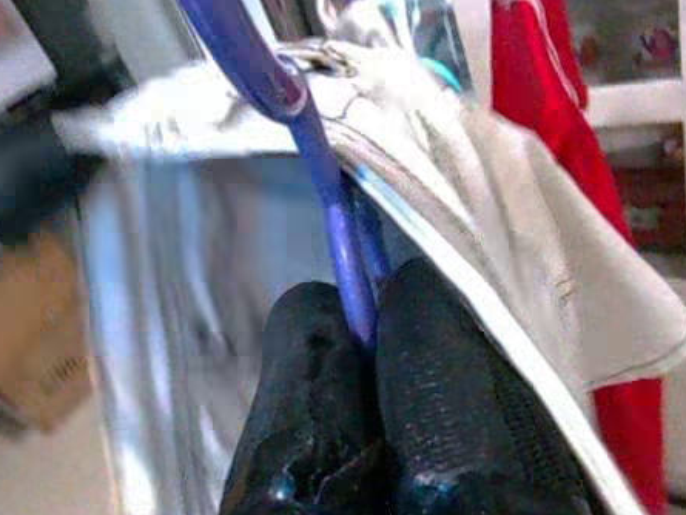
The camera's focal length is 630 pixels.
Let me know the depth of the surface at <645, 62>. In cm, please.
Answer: 80.2 cm
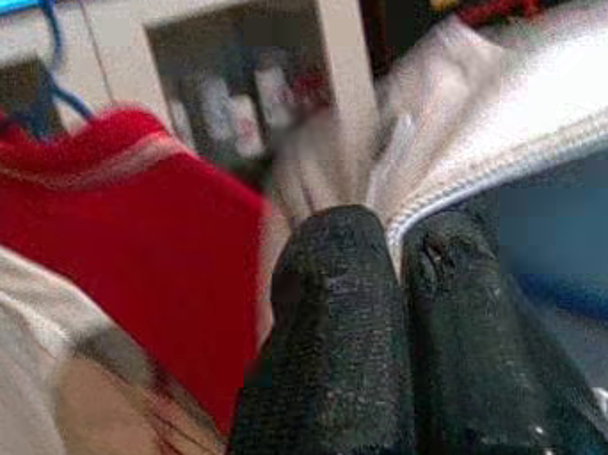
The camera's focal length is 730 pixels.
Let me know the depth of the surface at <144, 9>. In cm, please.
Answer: 81.8 cm
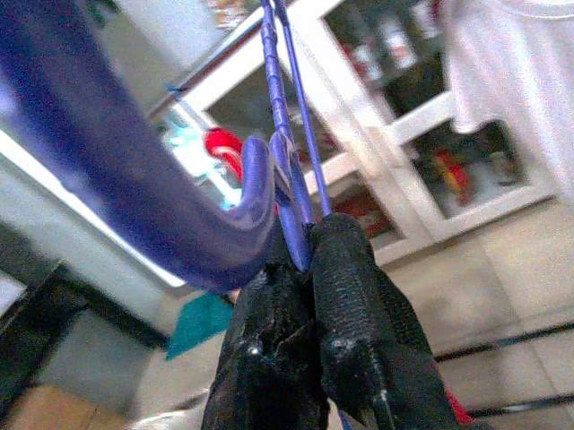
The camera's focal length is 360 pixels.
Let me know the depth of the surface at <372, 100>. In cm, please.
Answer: 81.8 cm
